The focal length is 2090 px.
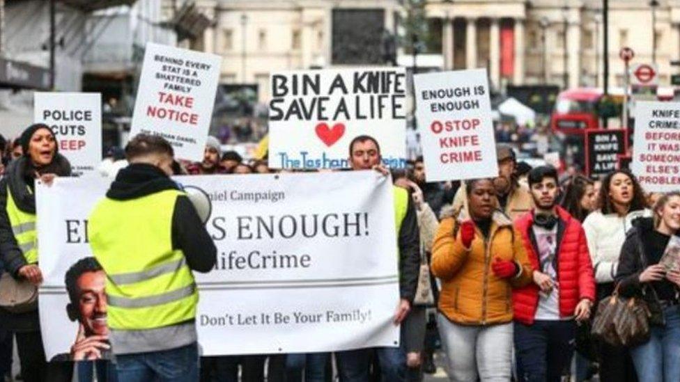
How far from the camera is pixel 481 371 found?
11.4 metres

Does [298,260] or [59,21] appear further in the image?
[59,21]

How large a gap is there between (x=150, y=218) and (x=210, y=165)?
5.49 m

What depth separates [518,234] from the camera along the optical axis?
11648 millimetres

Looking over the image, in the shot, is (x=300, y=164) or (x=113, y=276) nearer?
(x=113, y=276)

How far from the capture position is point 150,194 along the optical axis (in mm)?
9180

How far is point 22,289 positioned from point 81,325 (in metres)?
0.67

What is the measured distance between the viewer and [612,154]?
2281cm

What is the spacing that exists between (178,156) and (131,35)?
56.6 meters

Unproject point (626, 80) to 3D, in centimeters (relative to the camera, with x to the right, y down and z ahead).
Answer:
(497, -192, 3625)

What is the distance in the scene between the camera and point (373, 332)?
11516 mm

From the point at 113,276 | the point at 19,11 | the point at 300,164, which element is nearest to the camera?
the point at 113,276

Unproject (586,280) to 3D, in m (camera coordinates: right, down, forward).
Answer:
(1.38, 0.51, 11.74)

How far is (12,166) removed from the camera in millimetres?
11977

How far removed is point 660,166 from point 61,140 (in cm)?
398

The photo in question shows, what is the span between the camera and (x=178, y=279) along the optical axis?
9195 millimetres

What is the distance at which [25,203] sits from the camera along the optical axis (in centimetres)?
1187

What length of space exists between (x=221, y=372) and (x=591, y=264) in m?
2.38

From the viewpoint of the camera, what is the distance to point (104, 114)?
186ft

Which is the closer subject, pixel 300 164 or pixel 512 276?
pixel 512 276

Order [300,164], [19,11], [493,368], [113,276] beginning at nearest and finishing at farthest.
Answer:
1. [113,276]
2. [493,368]
3. [300,164]
4. [19,11]

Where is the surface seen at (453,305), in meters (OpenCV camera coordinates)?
(0.62, 0.63, 11.48)

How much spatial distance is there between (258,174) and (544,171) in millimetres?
1705
